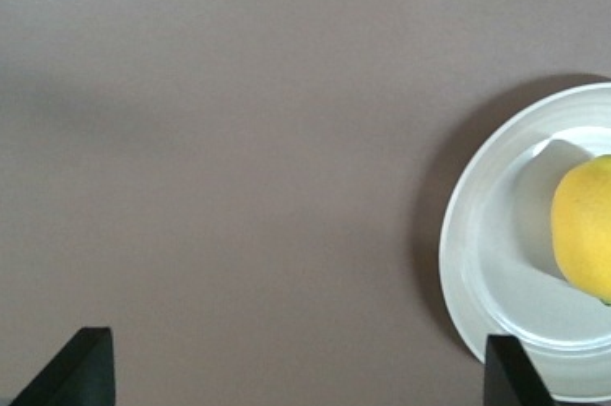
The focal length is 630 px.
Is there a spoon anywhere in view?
No, there isn't.
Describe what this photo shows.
A white dish holding a yellow, lemon-like object sits at the right edge of a brownish-grey surface, partly cut off by the frame. Two dark gripper fingers show along the bottom edge, and the rest of the surface is empty.
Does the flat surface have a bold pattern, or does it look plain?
It looks plain.
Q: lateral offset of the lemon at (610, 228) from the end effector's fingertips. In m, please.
Right by 0.152 meters.
